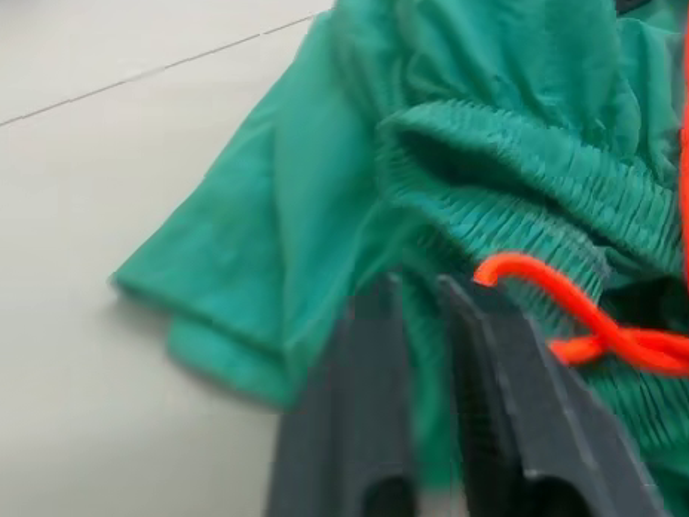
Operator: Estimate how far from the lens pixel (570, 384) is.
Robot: 0.068 metres
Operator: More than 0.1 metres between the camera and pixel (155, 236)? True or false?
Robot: True
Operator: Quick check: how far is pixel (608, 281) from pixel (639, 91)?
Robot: 0.067 metres
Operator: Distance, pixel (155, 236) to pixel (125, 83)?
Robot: 0.219 metres
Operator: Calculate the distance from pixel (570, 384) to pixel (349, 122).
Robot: 0.122 metres
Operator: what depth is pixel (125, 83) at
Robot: 0.378 metres
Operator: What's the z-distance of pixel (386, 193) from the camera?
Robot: 0.143 metres
